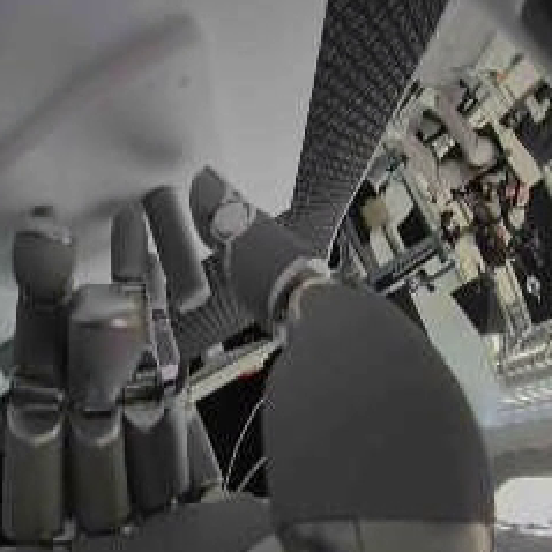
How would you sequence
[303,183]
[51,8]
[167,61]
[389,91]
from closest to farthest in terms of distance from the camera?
[51,8] → [167,61] → [389,91] → [303,183]

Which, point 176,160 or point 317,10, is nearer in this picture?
point 317,10

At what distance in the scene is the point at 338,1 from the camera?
4.26 inches

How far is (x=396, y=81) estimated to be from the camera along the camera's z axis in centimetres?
18.0

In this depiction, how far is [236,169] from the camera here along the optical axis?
0.161 m

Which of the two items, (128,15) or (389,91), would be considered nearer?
(128,15)

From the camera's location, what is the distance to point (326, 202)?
291mm

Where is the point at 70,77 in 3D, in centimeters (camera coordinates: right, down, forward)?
(-5.5, -4.6, 6.8)

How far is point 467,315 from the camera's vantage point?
2814 millimetres

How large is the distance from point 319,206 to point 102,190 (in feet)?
0.710

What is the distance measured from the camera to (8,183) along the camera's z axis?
7.5 centimetres

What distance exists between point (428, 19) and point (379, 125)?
83mm

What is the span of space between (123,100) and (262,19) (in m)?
0.051

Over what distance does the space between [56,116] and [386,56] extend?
15.9cm

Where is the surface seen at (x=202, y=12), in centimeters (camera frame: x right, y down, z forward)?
(-2.0, -6.4, 8.0)

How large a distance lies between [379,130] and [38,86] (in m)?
0.223

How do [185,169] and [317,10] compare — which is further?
[185,169]

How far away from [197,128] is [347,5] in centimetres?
7.5

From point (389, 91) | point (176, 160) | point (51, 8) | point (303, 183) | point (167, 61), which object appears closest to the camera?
point (51, 8)

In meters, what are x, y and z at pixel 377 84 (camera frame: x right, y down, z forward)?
(0.063, -0.093, 0.172)

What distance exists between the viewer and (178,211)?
4.88 inches

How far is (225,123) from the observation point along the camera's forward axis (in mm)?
126

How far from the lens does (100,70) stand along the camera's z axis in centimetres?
7.3
